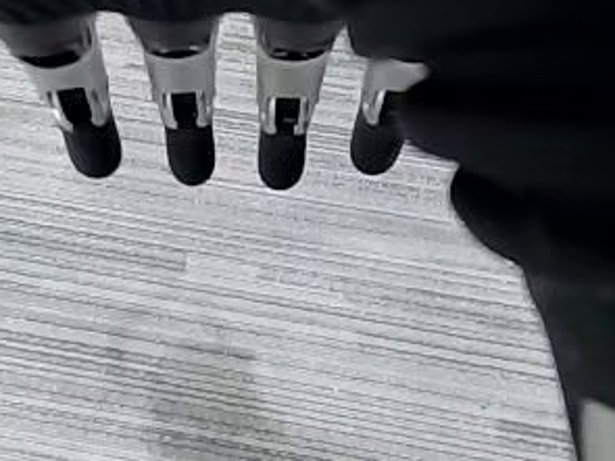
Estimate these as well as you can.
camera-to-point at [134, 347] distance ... 59 centimeters
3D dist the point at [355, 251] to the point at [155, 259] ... 20 centimeters
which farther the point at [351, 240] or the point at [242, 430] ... the point at [351, 240]
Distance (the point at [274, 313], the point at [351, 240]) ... 12 centimeters
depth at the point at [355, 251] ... 67 centimeters
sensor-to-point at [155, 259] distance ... 64 centimeters
